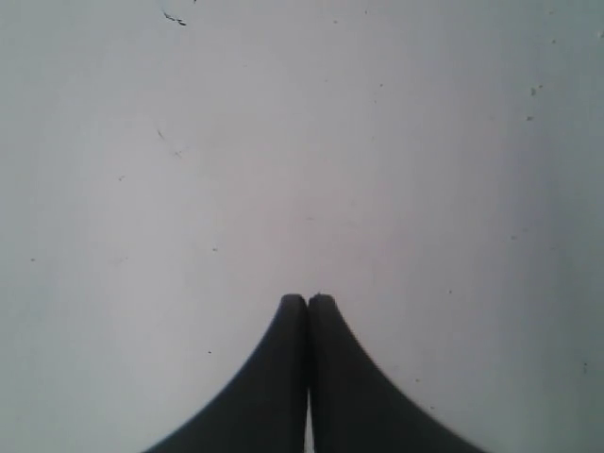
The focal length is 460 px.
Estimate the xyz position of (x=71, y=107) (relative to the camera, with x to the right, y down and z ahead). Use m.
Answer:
(-0.138, -0.059, 0.283)

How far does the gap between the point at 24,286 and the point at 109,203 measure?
70 mm

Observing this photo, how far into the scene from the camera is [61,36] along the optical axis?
285 millimetres

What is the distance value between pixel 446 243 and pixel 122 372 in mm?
209

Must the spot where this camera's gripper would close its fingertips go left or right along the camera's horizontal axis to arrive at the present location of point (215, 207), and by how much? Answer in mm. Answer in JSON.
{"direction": "left", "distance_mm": 53}

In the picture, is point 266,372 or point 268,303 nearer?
point 266,372

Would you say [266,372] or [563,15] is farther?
[563,15]

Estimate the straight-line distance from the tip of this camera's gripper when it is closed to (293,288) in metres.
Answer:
0.162

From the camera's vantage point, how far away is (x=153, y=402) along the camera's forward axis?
277 mm

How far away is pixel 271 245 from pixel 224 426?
0.712 ft

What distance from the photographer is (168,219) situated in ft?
0.922

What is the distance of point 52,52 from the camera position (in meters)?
0.284

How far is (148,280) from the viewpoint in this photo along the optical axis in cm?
28.0

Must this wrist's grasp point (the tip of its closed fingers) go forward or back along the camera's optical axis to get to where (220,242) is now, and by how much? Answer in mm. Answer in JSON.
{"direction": "forward", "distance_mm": 161}

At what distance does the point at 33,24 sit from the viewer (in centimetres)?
28.5

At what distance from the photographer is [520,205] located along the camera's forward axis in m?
0.284

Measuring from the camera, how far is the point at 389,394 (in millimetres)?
74

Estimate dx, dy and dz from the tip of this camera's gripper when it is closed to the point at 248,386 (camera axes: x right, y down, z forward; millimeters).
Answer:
(-10, -2, -44)

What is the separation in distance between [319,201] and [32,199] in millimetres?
172

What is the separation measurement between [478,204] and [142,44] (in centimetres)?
22.6

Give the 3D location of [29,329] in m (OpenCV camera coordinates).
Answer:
(-0.160, 0.074, 0.278)

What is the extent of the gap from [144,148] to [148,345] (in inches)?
4.65

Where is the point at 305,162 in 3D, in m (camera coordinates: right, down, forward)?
(0.003, -0.026, 0.284)

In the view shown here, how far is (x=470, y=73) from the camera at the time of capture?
287 millimetres
